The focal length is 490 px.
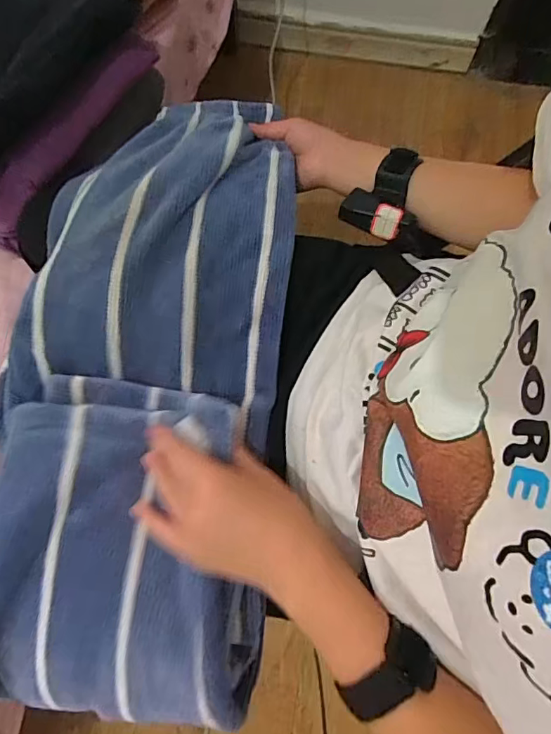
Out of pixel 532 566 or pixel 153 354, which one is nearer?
pixel 532 566

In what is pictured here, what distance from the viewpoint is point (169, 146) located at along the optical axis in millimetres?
512

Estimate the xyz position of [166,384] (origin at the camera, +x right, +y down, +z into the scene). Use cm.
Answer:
(-10.2, 1.3, 44.8)

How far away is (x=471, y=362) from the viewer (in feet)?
0.766

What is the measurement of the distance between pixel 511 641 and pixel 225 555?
0.649 feet

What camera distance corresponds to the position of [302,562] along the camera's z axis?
0.335 meters

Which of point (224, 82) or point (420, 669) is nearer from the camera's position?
point (420, 669)

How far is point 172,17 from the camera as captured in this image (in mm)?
743

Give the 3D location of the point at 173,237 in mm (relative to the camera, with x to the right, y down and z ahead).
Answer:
(-97, -124, 447)

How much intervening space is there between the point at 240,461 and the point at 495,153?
125.0cm

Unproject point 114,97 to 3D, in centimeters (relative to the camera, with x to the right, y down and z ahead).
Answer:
(-19.5, -32.5, 55.6)

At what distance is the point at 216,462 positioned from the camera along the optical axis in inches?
14.34

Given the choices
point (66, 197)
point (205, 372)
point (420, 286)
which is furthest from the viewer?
point (66, 197)

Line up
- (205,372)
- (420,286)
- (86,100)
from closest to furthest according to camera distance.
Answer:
(420,286)
(205,372)
(86,100)

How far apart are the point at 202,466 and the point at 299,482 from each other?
0.300ft

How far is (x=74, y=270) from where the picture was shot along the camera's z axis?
43.5 centimetres

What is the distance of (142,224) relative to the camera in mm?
440

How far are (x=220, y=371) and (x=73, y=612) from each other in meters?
0.216

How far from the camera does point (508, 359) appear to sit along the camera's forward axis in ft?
0.720

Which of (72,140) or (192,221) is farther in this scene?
(72,140)

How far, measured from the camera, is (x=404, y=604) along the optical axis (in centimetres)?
33.9

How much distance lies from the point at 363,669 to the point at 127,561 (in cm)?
18.7
